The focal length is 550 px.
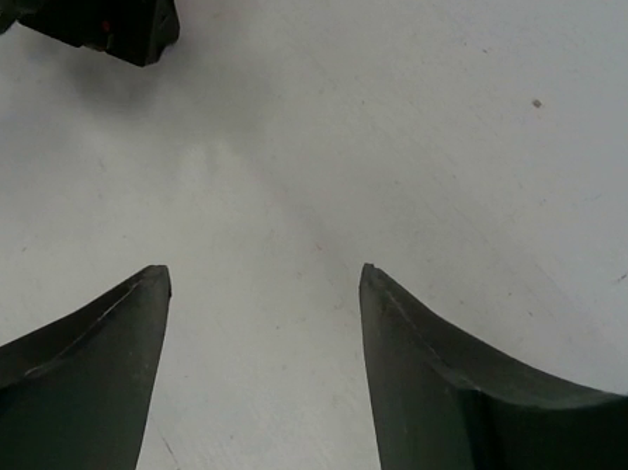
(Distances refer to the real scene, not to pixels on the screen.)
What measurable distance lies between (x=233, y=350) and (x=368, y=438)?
93 millimetres

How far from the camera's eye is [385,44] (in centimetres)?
41.1

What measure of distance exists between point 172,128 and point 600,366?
316 millimetres

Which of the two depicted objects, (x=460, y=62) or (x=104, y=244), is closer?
(x=104, y=244)

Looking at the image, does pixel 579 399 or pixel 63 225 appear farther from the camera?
pixel 63 225

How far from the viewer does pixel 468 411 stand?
65 millimetres

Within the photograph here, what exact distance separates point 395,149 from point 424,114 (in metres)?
0.035

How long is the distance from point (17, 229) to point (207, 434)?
199 millimetres

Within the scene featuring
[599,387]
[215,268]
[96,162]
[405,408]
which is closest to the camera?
[405,408]

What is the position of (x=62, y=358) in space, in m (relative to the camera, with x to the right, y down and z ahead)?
(-0.039, 0.019, 0.084)

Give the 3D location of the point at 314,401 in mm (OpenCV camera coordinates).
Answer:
(0, 96, 320)

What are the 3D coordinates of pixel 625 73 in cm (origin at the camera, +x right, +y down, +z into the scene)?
(21.6, -11.2, 38.6)

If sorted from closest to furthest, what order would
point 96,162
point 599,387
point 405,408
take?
1. point 405,408
2. point 599,387
3. point 96,162

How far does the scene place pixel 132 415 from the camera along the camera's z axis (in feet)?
0.379

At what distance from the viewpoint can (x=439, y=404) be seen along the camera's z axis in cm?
7.7

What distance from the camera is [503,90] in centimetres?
38.8

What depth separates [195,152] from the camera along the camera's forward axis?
389 mm

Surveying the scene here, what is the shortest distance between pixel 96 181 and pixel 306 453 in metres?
0.234

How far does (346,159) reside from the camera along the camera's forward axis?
1.238 feet

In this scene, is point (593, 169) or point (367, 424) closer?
point (367, 424)

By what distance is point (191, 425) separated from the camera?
12.60 inches

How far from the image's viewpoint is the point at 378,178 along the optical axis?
370 mm

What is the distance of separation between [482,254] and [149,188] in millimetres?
227
